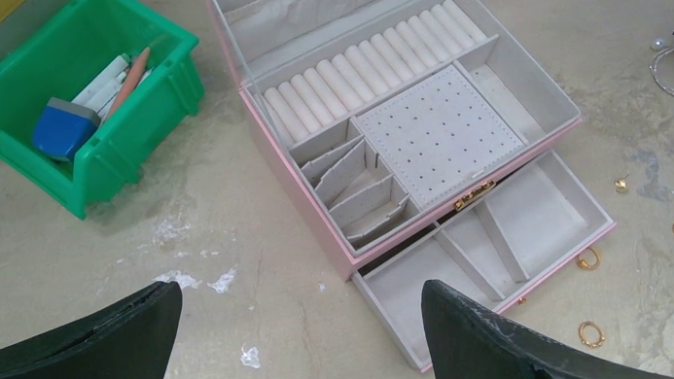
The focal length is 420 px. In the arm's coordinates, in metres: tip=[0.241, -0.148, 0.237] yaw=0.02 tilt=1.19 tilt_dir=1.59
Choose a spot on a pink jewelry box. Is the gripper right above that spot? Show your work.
Pink jewelry box: at (410, 114)
Where the gripper would land: (306, 339)
Offset right in the image ≈ 0.084 m
Offset up in the image ≈ 0.172 m
Image right, in the arm's axes = (cos(yaw), sin(yaw)) = (cos(0.02), sin(0.02)) = (1.000, 0.020)
Image up, in the arm's axes = (-sin(yaw), cos(yaw)) = (-0.020, 1.000)
Move = offset right × image right + offset up × image up = 0.084 × (1.000, 0.020) + 0.172 × (-0.020, 1.000) = (0.081, 0.174) m
New position = tip + move = (0.241, -0.148) + (0.081, 0.174) = (0.322, 0.026) m
Distance to move = √(0.081² + 0.174²) = 0.192 m
Lined up (within 0.02 m)? 0.192 ≥ 0.02, so no
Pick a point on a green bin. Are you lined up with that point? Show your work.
Green bin: at (104, 26)
Where the gripper would land: (306, 339)
Offset right in the image ≈ -0.196 m
Offset up in the image ≈ 0.282 m
Image right, in the arm's axes = (cos(yaw), sin(yaw)) = (cos(0.02), sin(0.02)) = (1.000, 0.020)
Image up, in the arm's axes = (-sin(yaw), cos(yaw)) = (-0.020, 1.000)
Move = offset right × image right + offset up × image up = -0.196 × (1.000, 0.020) + 0.282 × (-0.020, 1.000) = (-0.202, 0.278) m
New position = tip + move = (0.241, -0.148) + (-0.202, 0.278) = (0.039, 0.130) m
Distance to move = √((-0.202)² + 0.278²) = 0.344 m
Lined up (within 0.02 m)? 0.344 ≥ 0.02, so no
